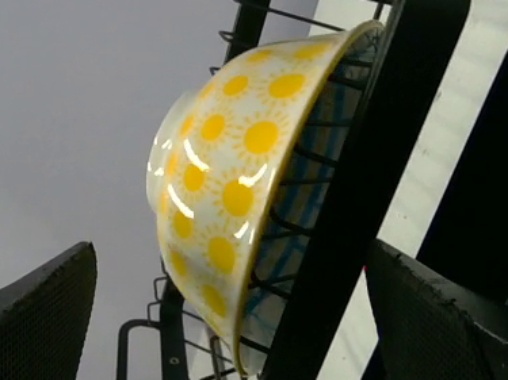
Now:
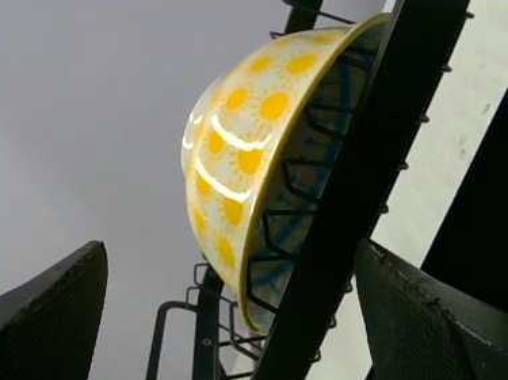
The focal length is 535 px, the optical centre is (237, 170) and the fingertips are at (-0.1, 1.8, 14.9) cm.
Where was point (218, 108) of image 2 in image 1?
[192, 137]
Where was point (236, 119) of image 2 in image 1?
[215, 152]
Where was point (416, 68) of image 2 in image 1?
[414, 81]
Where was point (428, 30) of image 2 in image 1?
[427, 41]
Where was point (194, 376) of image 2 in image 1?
out of view
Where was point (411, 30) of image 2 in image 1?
[408, 42]
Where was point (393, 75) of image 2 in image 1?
[390, 91]
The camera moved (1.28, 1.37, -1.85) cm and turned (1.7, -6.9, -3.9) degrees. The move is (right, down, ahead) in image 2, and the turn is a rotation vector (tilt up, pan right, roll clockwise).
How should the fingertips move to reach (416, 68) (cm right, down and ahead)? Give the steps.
In image 1: (414, 81)
Lens distortion: small
Corrected for the turn = (414, 81) rotated by (-1.7, 6.9, 3.9) degrees = (493, 108)
Shift in x = 493 − 416 = 77 px
Pixels from centre = 493 − 237 = 256 px
Depth = (focal length × move right − pixels from centre × move ahead) / shift = (535 × 1.28 − 256 × (-1.85)) / 77 = (684.8 − (-473.6)) / 77 = 1158.4 / 77 = 15.0 cm
Right of the camera = (x − centre x) × depth / focal length = (416 − 237) × 15.0 / 535 = 5.0 cm
Down from the camera = (y − centre y) × depth / focal length = (68 − 170) × 15.0 / 535 = -2.9 cm
Offset = (right, down, depth) − fingertips = (5.0, -2.9, 15.0) − (-0.1, 1.8, 14.9) = (5.1, -4.7, 0.1) cm
Between the fingers? no
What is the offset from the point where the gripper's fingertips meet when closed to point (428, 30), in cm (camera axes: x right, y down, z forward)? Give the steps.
In image 1: (427, 41)
Lens distortion: small
Corrected for the turn = (427, 41) rotated by (-1.7, 6.9, 3.9) degrees = (510, 67)
Shift in x = 510 − 428 = 82 px
Pixels from centre = 510 − 237 = 273 px
Depth = (focal length × move right − pixels from centre × move ahead) / shift = (535 × 1.28 − 273 × (-1.85)) / 82 = (684.8 − (-505.05)) / 82 = 1189.85 / 82 = 14.5 cm
Right of the camera = (x − centre x) × depth / focal length = (428 − 237) × 14.5 / 535 = 5.2 cm
Down from the camera = (y − centre y) × depth / focal length = (30 − 170) × 14.5 / 535 = -3.8 cm
Offset = (right, down, depth) − fingertips = (5.2, -3.8, 14.5) − (-0.1, 1.8, 14.9) = (5.3, -5.6, -0.4) cm
Between the fingers? no
